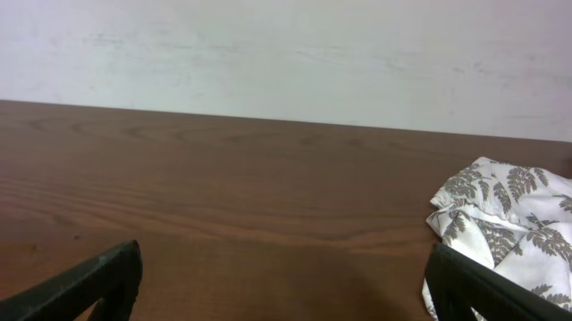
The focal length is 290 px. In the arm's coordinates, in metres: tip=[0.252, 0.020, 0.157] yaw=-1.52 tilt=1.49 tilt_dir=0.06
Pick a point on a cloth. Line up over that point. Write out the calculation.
Cloth: at (501, 219)
Where the gripper would land: below the picture
Error right in the picture ≈ 0.263 m
Error up in the picture ≈ 0.206 m
Picture right, in the arm's axes = (cos(yaw), sin(yaw)) = (cos(-1.52), sin(-1.52)) = (0.051, -0.999)
Picture up, in the arm's axes = (-sin(yaw), cos(yaw)) = (0.999, 0.051)
Move = error right * picture right + error up * picture up = 0.263 * (0.051, -0.999) + 0.206 * (0.999, 0.051) = (0.219, -0.252) m
New position = tip + move = (0.252, 0.020) + (0.219, -0.252) = (0.471, -0.232) m
Distance to move = sqrt(0.219^2 + (-0.252)^2) = 0.334 m
Lined up already (within 0.02 m)? 0.334 >= 0.02, so no
